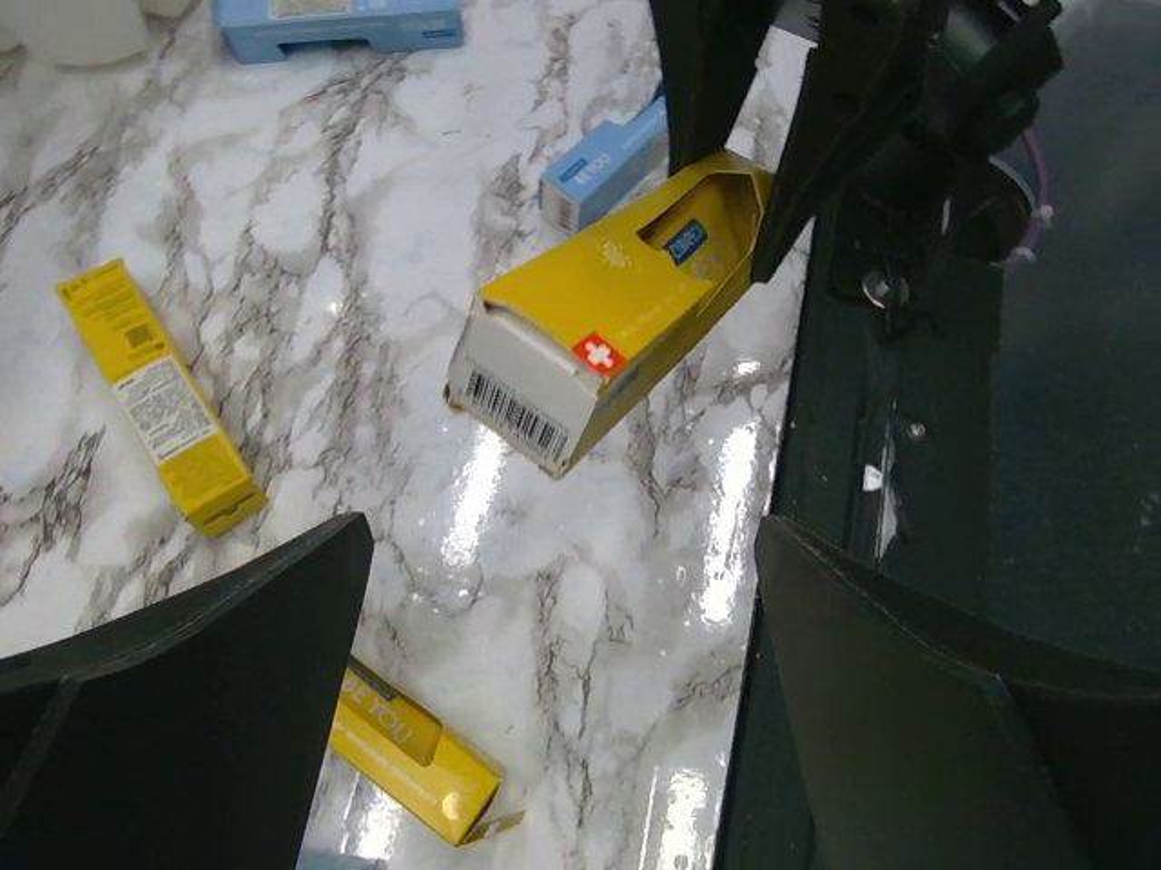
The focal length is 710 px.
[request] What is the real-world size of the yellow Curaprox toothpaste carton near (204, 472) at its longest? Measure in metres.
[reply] It's about 0.165 metres long.
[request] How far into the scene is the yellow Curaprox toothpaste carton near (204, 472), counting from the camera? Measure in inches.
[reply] I'd say 14.0 inches.
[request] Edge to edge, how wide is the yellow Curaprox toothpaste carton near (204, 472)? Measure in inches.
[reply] My estimate is 1.4 inches.
